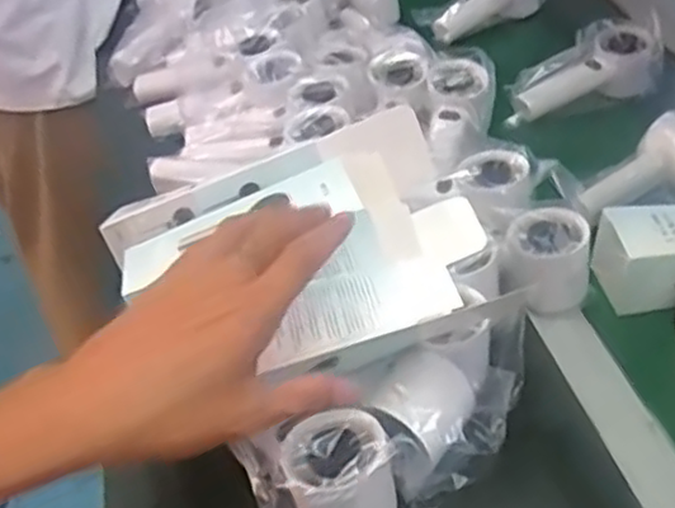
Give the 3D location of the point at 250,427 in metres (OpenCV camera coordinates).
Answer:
(-0.038, 0.076, 0.340)

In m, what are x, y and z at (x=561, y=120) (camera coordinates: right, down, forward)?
(0.238, -0.142, 0.806)

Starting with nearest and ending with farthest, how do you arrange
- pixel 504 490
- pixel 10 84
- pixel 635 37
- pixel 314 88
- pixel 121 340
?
pixel 121 340, pixel 504 490, pixel 314 88, pixel 635 37, pixel 10 84

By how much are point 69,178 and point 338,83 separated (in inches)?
18.82

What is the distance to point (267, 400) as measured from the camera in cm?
34.0

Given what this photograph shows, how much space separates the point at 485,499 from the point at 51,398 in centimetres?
26.5

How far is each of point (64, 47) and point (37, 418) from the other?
705 millimetres

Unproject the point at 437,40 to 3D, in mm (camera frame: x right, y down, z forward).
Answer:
(119, -256, 913)

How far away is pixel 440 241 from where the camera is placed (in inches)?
21.65

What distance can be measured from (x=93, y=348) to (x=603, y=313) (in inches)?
14.94

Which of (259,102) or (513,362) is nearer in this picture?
(513,362)

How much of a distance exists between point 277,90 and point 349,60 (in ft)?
0.27

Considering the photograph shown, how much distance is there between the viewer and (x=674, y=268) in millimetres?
543

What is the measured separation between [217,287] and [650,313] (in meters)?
0.36

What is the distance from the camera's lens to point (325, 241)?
37.8cm

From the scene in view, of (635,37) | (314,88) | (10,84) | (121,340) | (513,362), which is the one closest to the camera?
(121,340)

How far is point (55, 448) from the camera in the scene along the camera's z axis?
12.26 inches

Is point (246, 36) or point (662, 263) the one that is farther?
point (246, 36)

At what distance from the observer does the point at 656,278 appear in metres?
0.55

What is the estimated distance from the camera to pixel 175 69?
2.618 feet

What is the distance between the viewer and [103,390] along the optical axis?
32.1 centimetres

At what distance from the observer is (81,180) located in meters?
1.02

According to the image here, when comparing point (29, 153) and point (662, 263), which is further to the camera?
point (29, 153)
